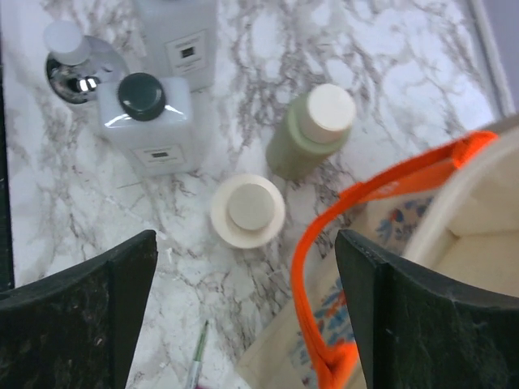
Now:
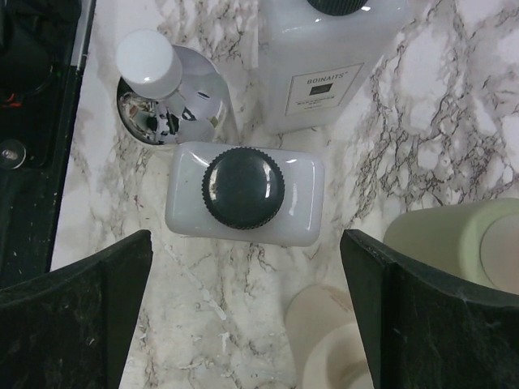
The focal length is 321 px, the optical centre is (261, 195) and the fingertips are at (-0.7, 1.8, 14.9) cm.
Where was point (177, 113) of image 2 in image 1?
[91, 75]
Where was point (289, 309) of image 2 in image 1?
[210, 219]
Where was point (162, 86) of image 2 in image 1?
[78, 54]
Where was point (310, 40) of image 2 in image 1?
[165, 15]
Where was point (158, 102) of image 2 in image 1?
[77, 68]
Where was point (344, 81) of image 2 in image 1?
[201, 44]
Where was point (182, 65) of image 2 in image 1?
[90, 44]
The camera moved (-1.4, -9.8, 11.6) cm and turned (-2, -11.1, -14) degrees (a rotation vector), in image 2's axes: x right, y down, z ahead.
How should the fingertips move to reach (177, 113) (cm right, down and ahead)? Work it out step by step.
Same point in image 1: (91, 75)
Lens distortion: small
Without the rotation = (91, 75) rotated by (2, 11.1, 14) degrees = (194, 43)
Parallax in y = 43 − 113 = -70 px
Pixels from centre = 43 − 195 = -152 px
Depth = (focal length × move down − pixels from centre × move ahead) ÷ parallax = (321 × (-9.8) − (-152) × 11.6) ÷ (-70) = (-3145.8 − (-1763.2)) ÷ (-70) = -1382.6 ÷ (-70) = 19.8 cm
Right of the camera = (x − centre x) × depth ÷ focal length = (177 − 261) × 19.8 ÷ 321 = -5.2 cm
Down from the camera = (y − centre y) × depth ÷ focal length = (113 − 195) × 19.8 ÷ 321 = -5.1 cm
Offset = (right, down, depth) − fingertips = (-5.2, -5.1, 19.8) − (-0.7, 1.8, 14.9) = (-4.5, -6.9, 4.9) cm
If I closed now, would that point be between the fingertips? no
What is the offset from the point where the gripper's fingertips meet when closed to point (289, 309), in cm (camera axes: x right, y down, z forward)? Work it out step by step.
Same point in image 1: (210, 219)
Lens distortion: small
Without the rotation = (210, 219) rotated by (2, 11.1, 14) degrees = (269, 202)
Parallax in y = 202 − 309 = -107 px
Pixels from centre = 202 − 195 = 7 px
Depth = (focal length × move down − pixels from centre × move ahead) ÷ parallax = (321 × (-9.8) − 7 × 11.6) ÷ (-107) = (-3145.8 − 81.2) ÷ (-107) = -3227 ÷ (-107) = 30.2 cm
Right of the camera = (x − centre x) × depth ÷ focal length = (289 − 261) × 30.2 ÷ 321 = 2.6 cm
Down from the camera = (y − centre y) × depth ÷ focal length = (309 − 195) × 30.2 ÷ 321 = 10.7 cm
Offset = (right, down, depth) − fingertips = (2.6, 10.7, 30.2) − (-0.7, 1.8, 14.9) = (3.3, 8.9, 15.3) cm
If I closed now, would that point be between the fingertips? no
